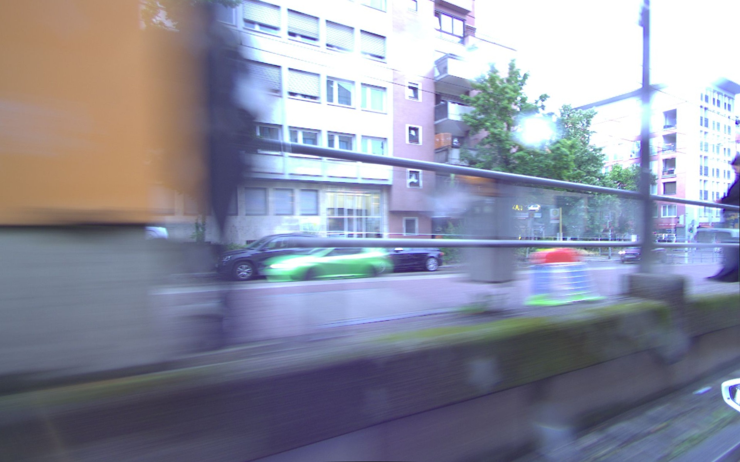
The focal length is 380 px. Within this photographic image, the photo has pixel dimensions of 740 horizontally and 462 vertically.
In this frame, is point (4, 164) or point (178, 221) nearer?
point (4, 164)

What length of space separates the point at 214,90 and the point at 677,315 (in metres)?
4.02

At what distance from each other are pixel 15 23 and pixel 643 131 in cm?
408

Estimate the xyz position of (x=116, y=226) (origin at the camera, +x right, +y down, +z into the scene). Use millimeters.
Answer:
(-872, -24, 1290)

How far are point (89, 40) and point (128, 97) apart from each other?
7.9 inches

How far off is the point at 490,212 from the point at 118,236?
209 centimetres

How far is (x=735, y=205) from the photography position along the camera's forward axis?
4666 millimetres

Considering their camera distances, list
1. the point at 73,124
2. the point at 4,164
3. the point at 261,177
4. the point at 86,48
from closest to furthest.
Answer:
the point at 4,164, the point at 73,124, the point at 86,48, the point at 261,177

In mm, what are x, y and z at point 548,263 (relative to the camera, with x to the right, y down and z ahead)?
(1433, 235, 3095)

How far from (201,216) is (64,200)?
0.50 m

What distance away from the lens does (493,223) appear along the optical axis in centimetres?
251

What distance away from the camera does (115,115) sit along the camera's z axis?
127cm

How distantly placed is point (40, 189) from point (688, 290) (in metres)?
4.64

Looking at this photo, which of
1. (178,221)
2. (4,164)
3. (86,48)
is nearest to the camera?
(4,164)

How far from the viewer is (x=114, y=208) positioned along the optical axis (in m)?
1.37

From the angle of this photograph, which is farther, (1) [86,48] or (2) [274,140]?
(2) [274,140]

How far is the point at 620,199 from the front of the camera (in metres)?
3.31

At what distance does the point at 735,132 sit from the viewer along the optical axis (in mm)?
54916

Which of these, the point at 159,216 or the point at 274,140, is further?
the point at 274,140

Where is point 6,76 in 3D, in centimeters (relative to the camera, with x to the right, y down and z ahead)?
(-104, -43, 108)

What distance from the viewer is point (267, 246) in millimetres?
1575

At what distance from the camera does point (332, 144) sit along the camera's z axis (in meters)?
1.87

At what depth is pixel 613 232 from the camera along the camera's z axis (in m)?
3.16
